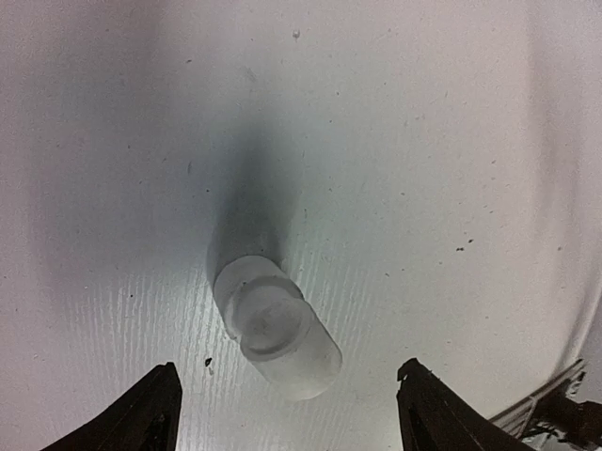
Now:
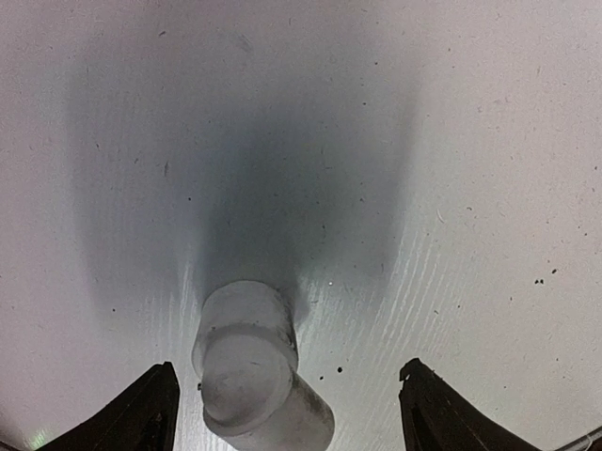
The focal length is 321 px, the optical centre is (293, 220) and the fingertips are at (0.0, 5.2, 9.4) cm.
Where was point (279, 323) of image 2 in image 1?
[288, 277]
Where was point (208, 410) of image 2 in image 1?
[256, 343]
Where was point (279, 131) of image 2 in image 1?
[276, 139]
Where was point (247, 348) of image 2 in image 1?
[275, 292]
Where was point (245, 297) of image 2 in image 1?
[257, 263]
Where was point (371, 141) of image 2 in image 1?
[335, 147]
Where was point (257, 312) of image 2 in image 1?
[271, 270]
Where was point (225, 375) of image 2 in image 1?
[269, 308]
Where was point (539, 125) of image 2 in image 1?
[447, 133]
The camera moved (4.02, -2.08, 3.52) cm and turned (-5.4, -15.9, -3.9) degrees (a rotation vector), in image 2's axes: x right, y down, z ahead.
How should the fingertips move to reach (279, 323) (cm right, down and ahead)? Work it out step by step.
In image 1: (288, 277)
Lens distortion: small
Corrected for the turn = (288, 277) rotated by (5.4, 15.9, 3.9) degrees = (376, 250)
Shift in x = 376 - 279 = 97 px
Pixels from centre = 376 - 293 = 83 px
Depth = (focal length * move right - pixels from centre * move ahead) / shift = (321 * 4.02 - 83 * 3.52) / 97 = (1290.42 - 292.16) / 97 = 998.26 / 97 = 10.3 cm
Right of the camera = (x - centre x) * depth / focal length = (279 - 293) * 10.3 / 321 = -0.4 cm
Down from the camera = (y - centre y) * depth / focal length = (323 - 220) * 10.3 / 321 = 3.3 cm
From the fingertips = (right, down, depth) - fingertips = (-0.4, 3.3, 10.3) - (0.0, 5.2, 9.4) = (-0.4, -1.9, 0.9) cm
If I closed now, would that point be between the fingertips? no
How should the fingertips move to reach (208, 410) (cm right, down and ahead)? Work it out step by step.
In image 1: (256, 343)
Lens distortion: too large to triangulate
Depth by eye ≈ 8.1 cm
Right of the camera ≈ -2.5 cm
Down from the camera ≈ 5.6 cm
From the fingertips = (right, down, depth) - fingertips = (-2.5, 5.6, 8.1) - (0.0, 5.2, 9.4) = (-2.5, 0.4, -1.3) cm
If I closed now, would that point be between the fingertips? maybe
